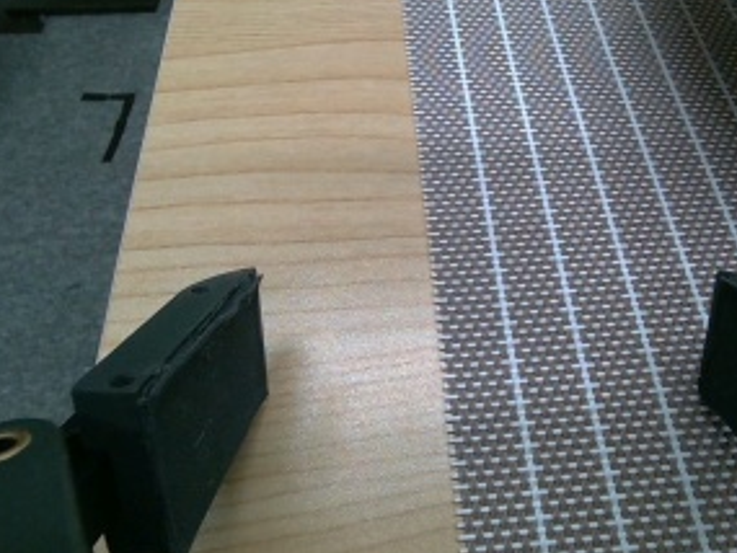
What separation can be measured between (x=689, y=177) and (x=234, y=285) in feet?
0.327

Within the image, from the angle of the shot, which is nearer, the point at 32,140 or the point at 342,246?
the point at 342,246

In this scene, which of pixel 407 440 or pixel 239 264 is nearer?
pixel 407 440

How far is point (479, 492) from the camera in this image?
93 millimetres

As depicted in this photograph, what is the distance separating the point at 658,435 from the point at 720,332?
0.078ft

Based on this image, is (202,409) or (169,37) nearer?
(202,409)

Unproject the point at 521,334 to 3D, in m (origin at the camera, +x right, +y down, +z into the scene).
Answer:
(0.029, 0.011, 0.105)

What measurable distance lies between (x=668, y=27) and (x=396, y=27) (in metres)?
0.073

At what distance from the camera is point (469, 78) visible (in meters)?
0.138

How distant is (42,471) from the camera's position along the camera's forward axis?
2.36 inches

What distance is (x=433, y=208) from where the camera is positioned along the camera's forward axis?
0.121 metres

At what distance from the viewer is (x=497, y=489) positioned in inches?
3.64

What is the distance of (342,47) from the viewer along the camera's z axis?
0.147 m

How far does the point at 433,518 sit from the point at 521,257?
0.173ft

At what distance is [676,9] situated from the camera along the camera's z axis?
0.144 meters

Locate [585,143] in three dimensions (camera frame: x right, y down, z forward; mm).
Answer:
(50, -31, 125)

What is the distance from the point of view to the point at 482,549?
0.291 feet

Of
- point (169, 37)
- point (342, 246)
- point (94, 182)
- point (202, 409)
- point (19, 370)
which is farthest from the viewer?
point (94, 182)

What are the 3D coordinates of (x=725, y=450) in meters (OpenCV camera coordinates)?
(0.062, 0.030, 0.091)

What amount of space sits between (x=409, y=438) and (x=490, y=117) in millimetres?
77

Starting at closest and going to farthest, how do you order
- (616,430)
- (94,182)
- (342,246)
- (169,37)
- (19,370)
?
(616,430) → (342,246) → (169,37) → (19,370) → (94,182)

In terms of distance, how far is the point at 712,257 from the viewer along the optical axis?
0.355 ft

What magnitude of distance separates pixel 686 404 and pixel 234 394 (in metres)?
0.077
